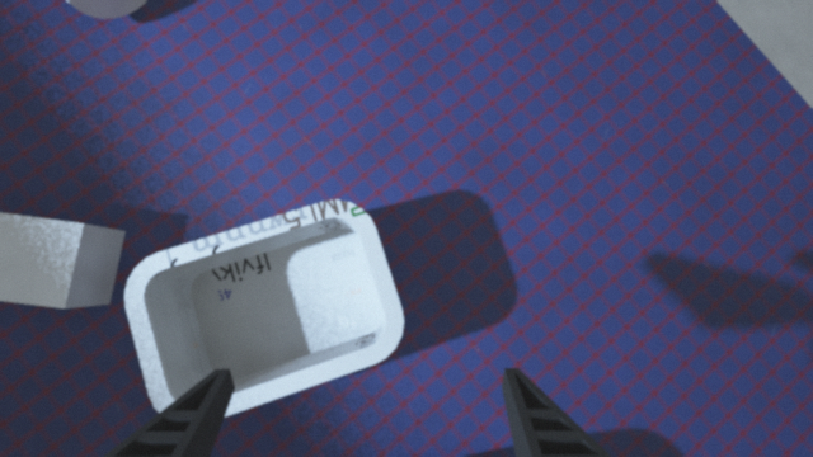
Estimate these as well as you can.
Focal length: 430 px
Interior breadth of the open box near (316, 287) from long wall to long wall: 65 mm
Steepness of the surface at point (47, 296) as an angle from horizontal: 0°
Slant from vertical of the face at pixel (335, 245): 90°
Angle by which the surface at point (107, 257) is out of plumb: 0°
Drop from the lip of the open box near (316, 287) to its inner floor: 50 mm
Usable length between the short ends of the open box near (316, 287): 104 mm
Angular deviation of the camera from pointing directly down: 7°
